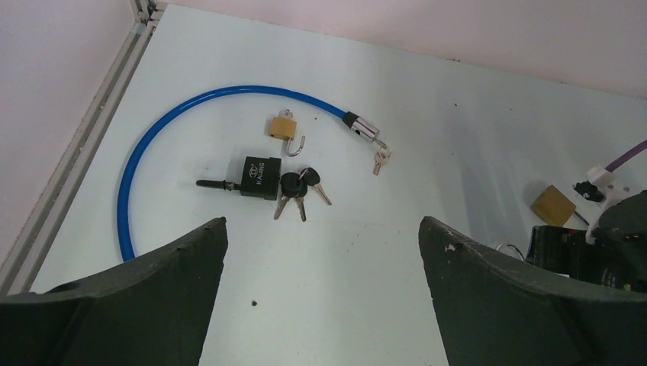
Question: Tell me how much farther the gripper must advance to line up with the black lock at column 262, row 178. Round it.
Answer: Approximately 20 centimetres.

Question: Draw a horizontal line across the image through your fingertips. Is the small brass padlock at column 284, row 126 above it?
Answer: Yep.

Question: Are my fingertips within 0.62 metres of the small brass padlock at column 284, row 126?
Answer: Yep.

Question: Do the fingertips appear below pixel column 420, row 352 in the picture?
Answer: Nope.

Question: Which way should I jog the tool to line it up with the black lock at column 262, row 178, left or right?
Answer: Left.

